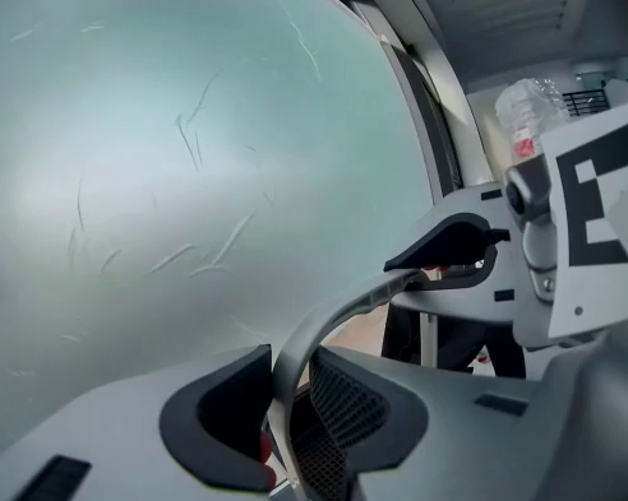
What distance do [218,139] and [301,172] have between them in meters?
0.14

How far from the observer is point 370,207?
47.0cm

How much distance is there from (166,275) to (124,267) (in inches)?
1.82

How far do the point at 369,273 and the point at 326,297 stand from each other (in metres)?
0.16

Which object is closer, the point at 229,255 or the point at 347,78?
the point at 229,255

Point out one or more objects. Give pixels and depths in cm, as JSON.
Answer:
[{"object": "handle strip", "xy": [342, 311], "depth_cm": 11.1}]

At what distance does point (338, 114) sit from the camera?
40.4 centimetres

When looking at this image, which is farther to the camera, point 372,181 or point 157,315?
point 372,181

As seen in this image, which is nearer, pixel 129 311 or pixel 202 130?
pixel 129 311

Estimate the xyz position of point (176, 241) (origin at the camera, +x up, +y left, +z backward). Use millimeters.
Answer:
(10, 151, -181)

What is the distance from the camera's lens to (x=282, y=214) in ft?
0.93

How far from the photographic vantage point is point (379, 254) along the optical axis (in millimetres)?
497

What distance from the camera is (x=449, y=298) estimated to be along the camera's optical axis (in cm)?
11.0

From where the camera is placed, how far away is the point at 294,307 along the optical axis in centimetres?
29.4

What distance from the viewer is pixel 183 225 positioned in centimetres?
18.6

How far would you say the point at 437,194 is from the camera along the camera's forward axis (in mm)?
954

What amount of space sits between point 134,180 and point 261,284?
20.1 centimetres

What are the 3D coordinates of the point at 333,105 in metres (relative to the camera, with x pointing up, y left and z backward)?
(0.339, -0.054, -0.392)
